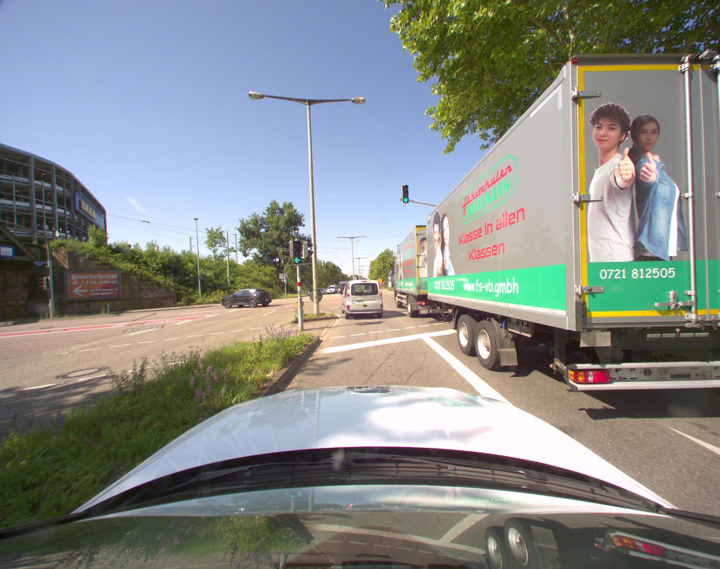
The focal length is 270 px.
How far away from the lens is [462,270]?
18.7 ft

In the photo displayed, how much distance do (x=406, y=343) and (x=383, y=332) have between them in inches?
64.7

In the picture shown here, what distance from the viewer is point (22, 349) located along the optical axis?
938 centimetres

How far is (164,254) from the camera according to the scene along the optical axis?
32.0 meters

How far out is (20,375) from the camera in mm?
5825

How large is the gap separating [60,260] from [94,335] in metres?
22.3

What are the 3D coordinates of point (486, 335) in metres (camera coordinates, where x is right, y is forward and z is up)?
(2.21, 4.88, -0.93)

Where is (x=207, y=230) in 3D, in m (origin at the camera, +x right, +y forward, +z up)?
(-25.07, 42.82, 8.19)

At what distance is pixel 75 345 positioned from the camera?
957 centimetres

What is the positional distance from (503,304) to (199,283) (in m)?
38.3

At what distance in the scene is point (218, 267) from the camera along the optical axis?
42722mm

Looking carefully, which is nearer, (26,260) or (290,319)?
(290,319)

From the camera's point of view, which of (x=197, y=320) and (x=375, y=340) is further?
(x=197, y=320)

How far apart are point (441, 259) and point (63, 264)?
35.9 metres

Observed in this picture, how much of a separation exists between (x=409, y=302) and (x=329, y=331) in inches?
189

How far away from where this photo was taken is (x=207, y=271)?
35.1 m

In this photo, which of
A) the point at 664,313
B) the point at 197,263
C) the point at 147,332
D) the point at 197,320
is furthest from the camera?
the point at 197,263

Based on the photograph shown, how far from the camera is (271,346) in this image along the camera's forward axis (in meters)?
5.61

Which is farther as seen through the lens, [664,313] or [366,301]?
[366,301]

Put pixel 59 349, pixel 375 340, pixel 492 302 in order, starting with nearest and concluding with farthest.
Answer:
pixel 492 302 → pixel 375 340 → pixel 59 349

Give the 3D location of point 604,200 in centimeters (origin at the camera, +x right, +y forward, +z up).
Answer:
(197, 222, 67)

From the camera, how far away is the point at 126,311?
91.2 feet

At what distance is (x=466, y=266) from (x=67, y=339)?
602 inches
